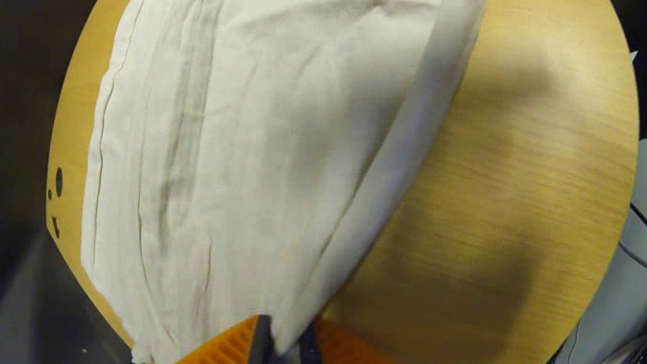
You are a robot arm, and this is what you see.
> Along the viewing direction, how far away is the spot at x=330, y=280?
13.1 centimeters
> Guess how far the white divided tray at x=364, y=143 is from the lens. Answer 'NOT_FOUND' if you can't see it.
NOT_FOUND
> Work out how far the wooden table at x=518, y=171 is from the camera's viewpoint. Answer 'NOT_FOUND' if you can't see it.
10.3 centimeters
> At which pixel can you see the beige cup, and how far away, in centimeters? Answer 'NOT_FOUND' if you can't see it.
NOT_FOUND
